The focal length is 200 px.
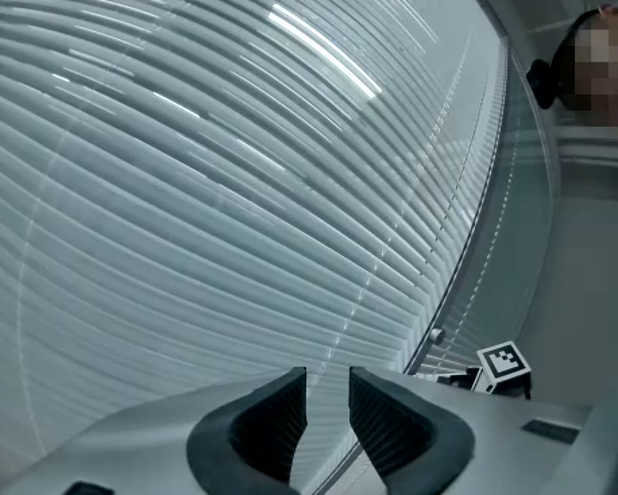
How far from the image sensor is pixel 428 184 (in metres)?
0.289

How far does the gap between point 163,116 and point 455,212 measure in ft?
1.442

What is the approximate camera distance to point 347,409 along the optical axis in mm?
286

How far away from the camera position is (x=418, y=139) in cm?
27.1

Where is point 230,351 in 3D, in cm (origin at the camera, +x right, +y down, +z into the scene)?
(-9.1, 11.4, 20.5)

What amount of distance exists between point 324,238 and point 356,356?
0.191m

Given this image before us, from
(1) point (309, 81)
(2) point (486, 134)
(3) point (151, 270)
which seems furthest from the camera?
(2) point (486, 134)

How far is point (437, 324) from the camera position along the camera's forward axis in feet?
1.005

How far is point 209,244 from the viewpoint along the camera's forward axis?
0.187 m

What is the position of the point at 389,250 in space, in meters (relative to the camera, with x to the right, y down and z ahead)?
(0.113, 0.003, 0.274)

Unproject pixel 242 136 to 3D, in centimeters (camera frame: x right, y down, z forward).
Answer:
(-6.5, -10.8, 18.5)

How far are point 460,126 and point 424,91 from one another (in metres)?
0.119

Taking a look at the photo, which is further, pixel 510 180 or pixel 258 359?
pixel 510 180

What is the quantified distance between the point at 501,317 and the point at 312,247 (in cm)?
81.1

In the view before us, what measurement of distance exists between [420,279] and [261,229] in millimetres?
266

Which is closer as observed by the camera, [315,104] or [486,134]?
[315,104]

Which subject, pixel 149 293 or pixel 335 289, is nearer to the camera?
pixel 149 293

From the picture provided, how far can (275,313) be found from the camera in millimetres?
222

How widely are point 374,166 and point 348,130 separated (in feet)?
0.183

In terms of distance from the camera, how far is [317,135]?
21.4cm

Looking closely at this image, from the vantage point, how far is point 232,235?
0.195m

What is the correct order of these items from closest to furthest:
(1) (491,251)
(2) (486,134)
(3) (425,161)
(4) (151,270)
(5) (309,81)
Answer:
(4) (151,270) < (5) (309,81) < (3) (425,161) < (2) (486,134) < (1) (491,251)

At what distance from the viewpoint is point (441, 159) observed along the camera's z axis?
29.7 centimetres
